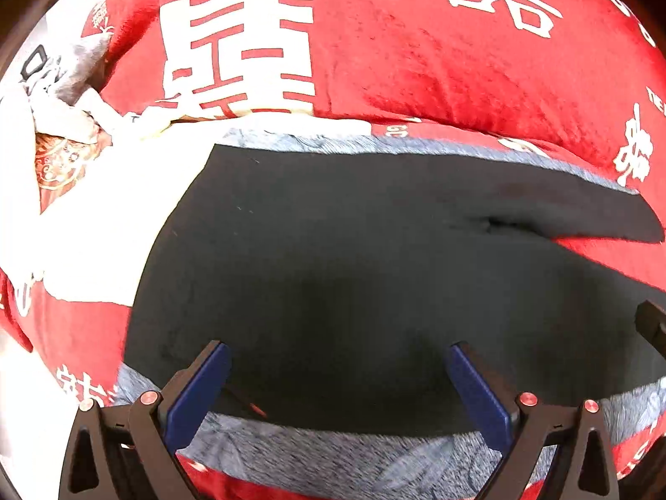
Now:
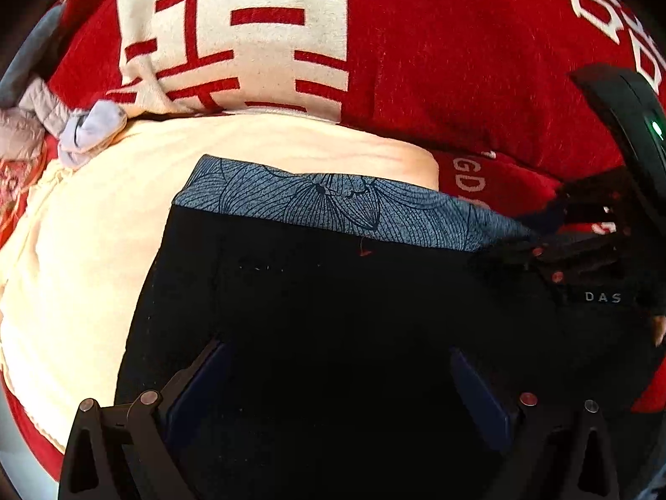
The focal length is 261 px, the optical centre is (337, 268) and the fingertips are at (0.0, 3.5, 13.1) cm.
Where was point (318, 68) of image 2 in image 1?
[295, 82]
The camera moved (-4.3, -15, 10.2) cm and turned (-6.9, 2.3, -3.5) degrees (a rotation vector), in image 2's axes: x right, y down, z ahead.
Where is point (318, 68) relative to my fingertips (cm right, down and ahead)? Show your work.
In image 1: (295, 82)
Lens distortion: too large to triangulate
Depth by eye ≈ 20.3 cm
Right of the camera ≈ -1.9 cm
Down from the camera ≈ -20.0 cm
Offset = (right, down, depth) − fingertips = (-1.9, -20.0, 20.3) − (0.0, 3.5, 13.1) = (-1.9, -23.5, 7.2) cm
Would closing now pinch that exact spot? no
